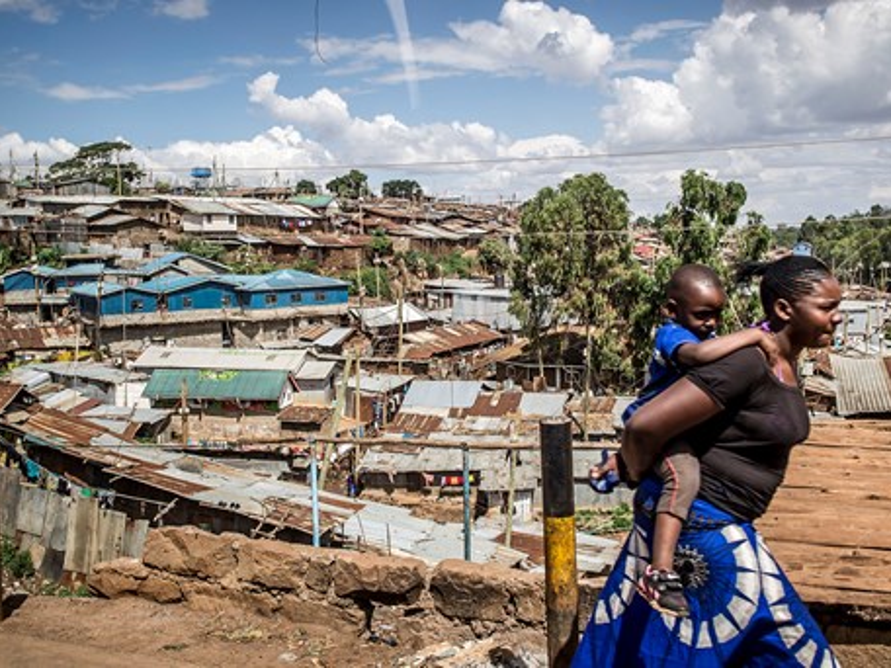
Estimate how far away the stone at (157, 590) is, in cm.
441.4
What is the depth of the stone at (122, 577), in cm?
449.6
